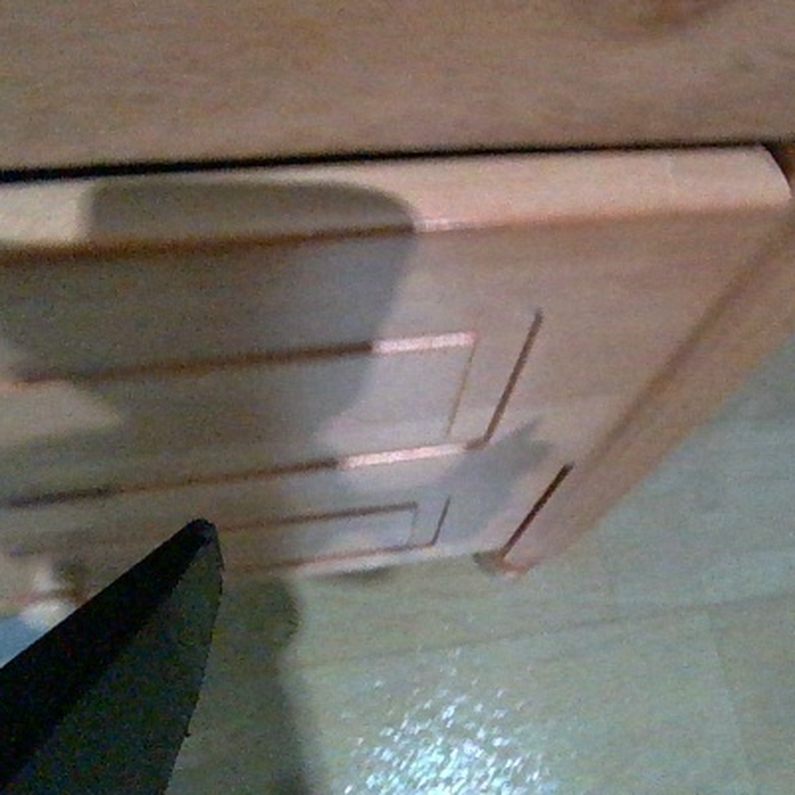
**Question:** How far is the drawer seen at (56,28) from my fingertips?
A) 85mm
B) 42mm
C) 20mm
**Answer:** A

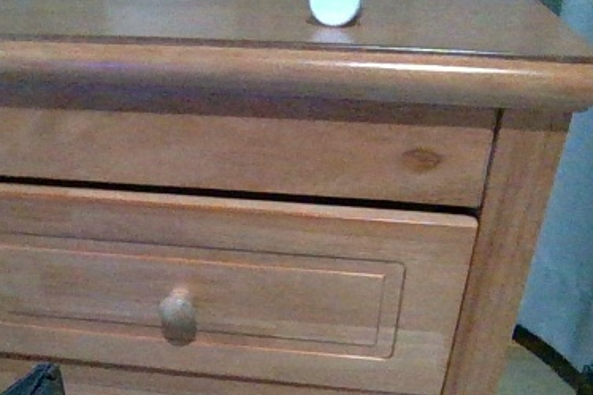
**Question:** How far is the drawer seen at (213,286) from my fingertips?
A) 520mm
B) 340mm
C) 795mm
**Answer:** B

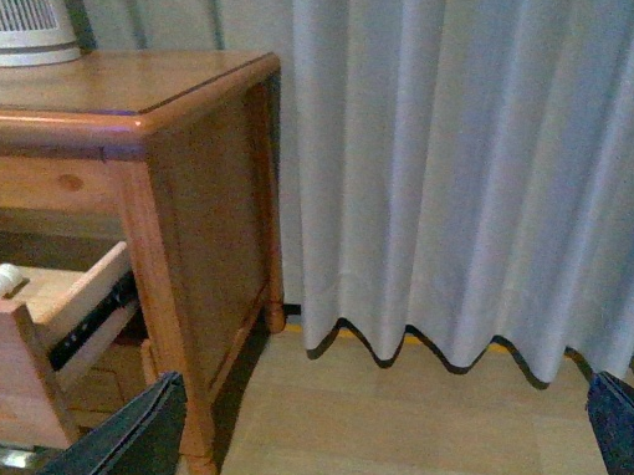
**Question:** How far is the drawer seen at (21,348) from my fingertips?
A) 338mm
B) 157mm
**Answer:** A

